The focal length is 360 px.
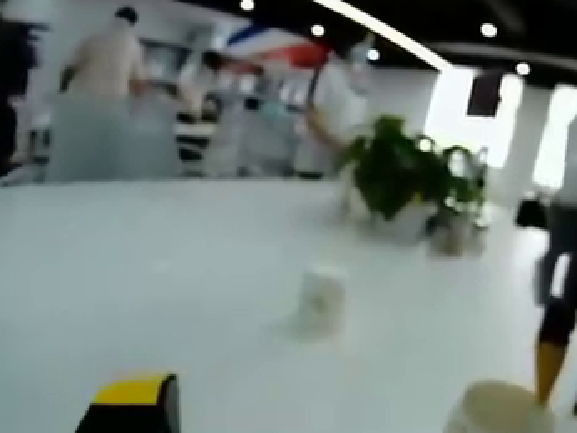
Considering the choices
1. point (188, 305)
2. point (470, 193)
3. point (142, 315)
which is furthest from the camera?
point (470, 193)

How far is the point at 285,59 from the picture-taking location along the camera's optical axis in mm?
5518

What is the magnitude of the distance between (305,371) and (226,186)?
0.867 meters

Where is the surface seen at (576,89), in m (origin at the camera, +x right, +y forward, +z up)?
(4.034, 3.674, 1.946)

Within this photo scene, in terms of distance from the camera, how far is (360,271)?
0.655 metres

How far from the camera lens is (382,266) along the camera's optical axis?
69.0 cm

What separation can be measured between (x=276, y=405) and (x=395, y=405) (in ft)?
0.403

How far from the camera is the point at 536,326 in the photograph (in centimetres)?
49.3

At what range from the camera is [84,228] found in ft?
2.079

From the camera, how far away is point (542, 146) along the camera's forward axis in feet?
13.528

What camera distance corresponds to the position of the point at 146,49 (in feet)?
14.127

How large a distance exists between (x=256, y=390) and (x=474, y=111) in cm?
237.7

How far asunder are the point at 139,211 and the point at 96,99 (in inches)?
18.17

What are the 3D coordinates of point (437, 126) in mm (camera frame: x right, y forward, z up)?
(2408, 5392, 1523)

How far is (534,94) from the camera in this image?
165.74 inches

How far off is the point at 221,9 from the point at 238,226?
5169 millimetres

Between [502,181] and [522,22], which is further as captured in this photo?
[502,181]

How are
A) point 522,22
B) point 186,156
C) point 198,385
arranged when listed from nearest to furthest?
1. point 198,385
2. point 186,156
3. point 522,22

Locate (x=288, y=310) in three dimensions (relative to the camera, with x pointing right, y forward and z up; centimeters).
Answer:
(-0.3, 48.7, -13.0)

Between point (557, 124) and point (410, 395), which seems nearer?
point (410, 395)

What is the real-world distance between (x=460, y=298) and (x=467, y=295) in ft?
0.093

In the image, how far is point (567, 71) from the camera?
373.2 centimetres

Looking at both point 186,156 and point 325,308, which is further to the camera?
point 186,156
